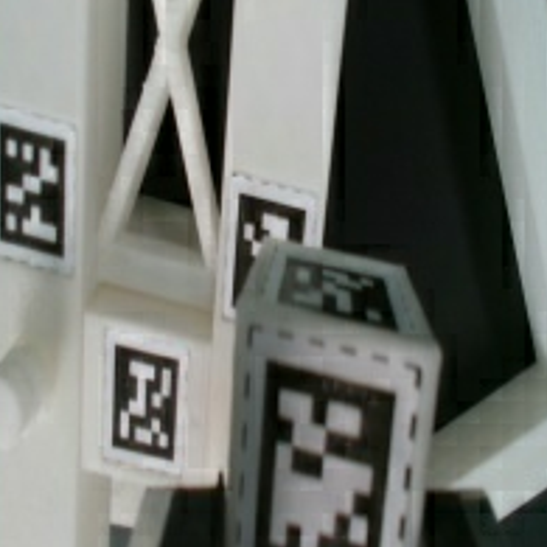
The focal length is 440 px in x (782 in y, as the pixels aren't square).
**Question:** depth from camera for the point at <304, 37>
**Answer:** 5.0 inches or so.

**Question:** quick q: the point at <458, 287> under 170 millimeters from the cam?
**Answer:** No

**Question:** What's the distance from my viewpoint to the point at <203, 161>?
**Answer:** It's roughly 5.7 inches from the lens.

